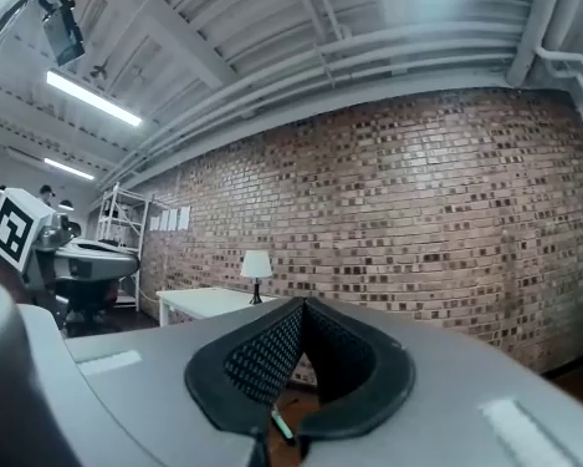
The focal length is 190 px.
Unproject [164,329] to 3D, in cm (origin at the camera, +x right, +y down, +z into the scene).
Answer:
(-4.6, 3.6, 6.0)

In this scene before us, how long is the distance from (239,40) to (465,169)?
2245 millimetres

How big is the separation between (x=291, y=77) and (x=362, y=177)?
3.421 ft

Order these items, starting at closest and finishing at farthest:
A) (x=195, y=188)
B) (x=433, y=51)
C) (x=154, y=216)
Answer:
1. (x=433, y=51)
2. (x=195, y=188)
3. (x=154, y=216)

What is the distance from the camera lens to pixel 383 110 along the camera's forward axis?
126.3 centimetres

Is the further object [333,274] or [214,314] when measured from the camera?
[333,274]

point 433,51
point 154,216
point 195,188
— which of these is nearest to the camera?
point 433,51

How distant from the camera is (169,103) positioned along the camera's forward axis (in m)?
1.964

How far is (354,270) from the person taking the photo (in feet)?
4.103

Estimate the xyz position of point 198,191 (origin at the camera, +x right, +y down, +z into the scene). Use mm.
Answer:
(-1165, -502, 2181)

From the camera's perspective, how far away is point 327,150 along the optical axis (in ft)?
4.773

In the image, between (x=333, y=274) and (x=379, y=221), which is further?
(x=333, y=274)

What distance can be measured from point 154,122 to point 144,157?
0.706 m

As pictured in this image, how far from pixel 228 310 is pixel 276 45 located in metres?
2.263

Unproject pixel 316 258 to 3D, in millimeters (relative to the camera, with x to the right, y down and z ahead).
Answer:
(183, 186, 1388)

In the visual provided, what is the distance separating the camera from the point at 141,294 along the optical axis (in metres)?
2.620

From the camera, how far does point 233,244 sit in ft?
5.848

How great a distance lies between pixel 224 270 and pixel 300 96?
6.376 ft

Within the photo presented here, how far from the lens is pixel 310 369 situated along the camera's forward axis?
1296mm

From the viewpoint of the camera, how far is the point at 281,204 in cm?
158.7

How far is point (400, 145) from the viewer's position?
117.9 cm

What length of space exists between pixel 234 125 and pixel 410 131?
197.2 centimetres

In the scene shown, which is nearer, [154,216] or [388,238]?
[388,238]
